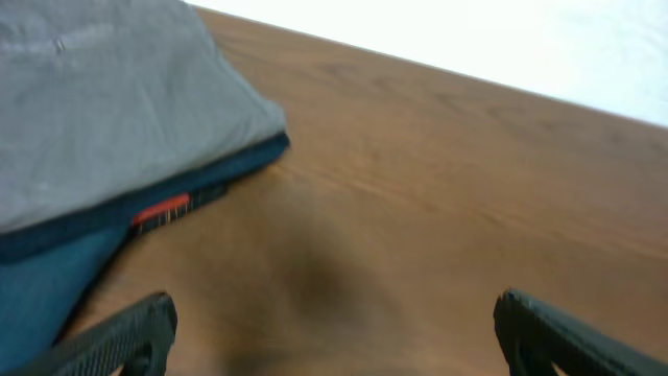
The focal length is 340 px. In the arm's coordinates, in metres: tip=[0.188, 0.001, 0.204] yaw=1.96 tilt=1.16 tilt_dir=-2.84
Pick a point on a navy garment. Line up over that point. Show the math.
Navy garment: pixel (42, 287)
Going straight down, the gripper lands: below the picture
Error right in the picture ≈ -0.169 m
Error up in the picture ≈ 0.057 m
Picture right, in the arm's axes = (cos(yaw), sin(yaw)) = (cos(1.96), sin(1.96)) = (-0.379, 0.925)
Picture up, in the arm's axes = (-sin(yaw), cos(yaw)) = (-0.925, -0.379)
Move = error right * picture right + error up * picture up = -0.169 * (-0.379, 0.925) + 0.057 * (-0.925, -0.379) = (0.011, -0.178) m
New position = tip + move = (0.188, 0.001) + (0.011, -0.178) = (0.199, -0.177) m
Length of the move = sqrt(0.011^2 + (-0.178)^2) = 0.178 m
Lined up before the move (within 0.02 m)? 0.178 >= 0.02, so no
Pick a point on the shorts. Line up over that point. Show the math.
Shorts: pixel (104, 104)
Going straight down, the gripper lands: below the picture
Error right in the picture ≈ -0.152 m
Error up in the picture ≈ 0.164 m
Picture right, in the arm's axes = (cos(yaw), sin(yaw)) = (cos(1.96), sin(1.96)) = (-0.379, 0.925)
Picture up, in the arm's axes = (-sin(yaw), cos(yaw)) = (-0.925, -0.379)
Move = error right * picture right + error up * picture up = -0.152 * (-0.379, 0.925) + 0.164 * (-0.925, -0.379) = (-0.094, -0.203) m
New position = tip + move = (0.188, 0.001) + (-0.094, -0.203) = (0.094, -0.202) m
Length of the move = sqrt((-0.094)^2 + (-0.203)^2) = 0.224 m
Lined up before the move (within 0.02 m)? 0.224 >= 0.02, so no
